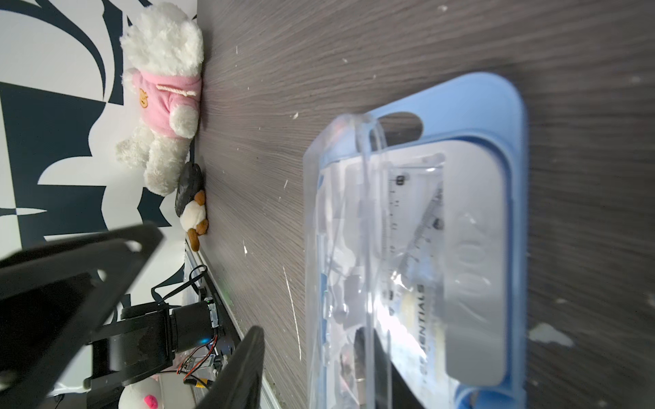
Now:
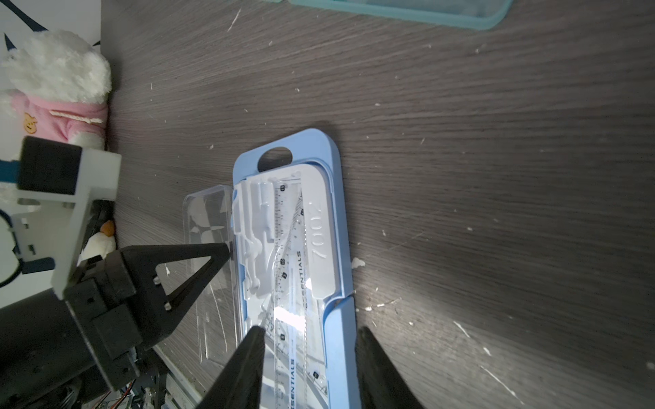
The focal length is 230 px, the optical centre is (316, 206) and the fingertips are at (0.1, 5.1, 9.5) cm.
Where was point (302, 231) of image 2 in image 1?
[433, 255]
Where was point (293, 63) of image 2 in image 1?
out of view
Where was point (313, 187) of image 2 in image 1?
[472, 188]
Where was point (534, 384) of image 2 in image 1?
out of view
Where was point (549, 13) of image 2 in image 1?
out of view
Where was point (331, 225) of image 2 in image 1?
[505, 261]
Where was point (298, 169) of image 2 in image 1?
[439, 149]
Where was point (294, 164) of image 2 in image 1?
[429, 140]
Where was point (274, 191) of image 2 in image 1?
[388, 184]
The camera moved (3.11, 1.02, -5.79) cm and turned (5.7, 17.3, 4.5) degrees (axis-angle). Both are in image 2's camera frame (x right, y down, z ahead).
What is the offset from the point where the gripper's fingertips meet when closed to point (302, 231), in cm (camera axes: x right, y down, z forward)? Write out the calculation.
Match in image 1: (433, 255)
Lens distortion: small
Without the rotation = (433, 255) rotated by (-5.7, -17.3, -4.5) degrees = (361, 267)
Disparity in x = 361 - 302 = 59 px
Pixels from centre = 361 - 316 = 45 px
Depth = (focal length · move right - pixels from centre · move ahead) / disparity = (230 · 3.11 - 45 · (-5.79)) / 59 = (715.3 - (-260.55)) / 59 = 975.85 / 59 = 16.5 cm
Right of the camera = (x - centre x) · depth / focal length = (302 - 316) · 16.5 / 230 = -1.0 cm
Down from the camera = (y - centre y) · depth / focal length = (231 - 206) · 16.5 / 230 = 1.8 cm
From the fingertips = (right, down, depth) - fingertips = (-1.0, 1.8, 16.5) - (0.1, 5.1, 9.5) = (-1.1, -3.3, 7.0) cm
Between the fingers? no
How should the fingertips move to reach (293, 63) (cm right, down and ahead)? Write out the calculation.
Match in image 1: out of view, so can't triangulate
Depth ≈ 18.3 cm
Right of the camera ≈ -1.8 cm
Down from the camera ≈ -10.6 cm
From the fingertips = (right, down, depth) - fingertips = (-1.8, -10.6, 18.3) - (0.1, 5.1, 9.5) = (-1.9, -15.7, 8.8) cm
Between the fingers? no
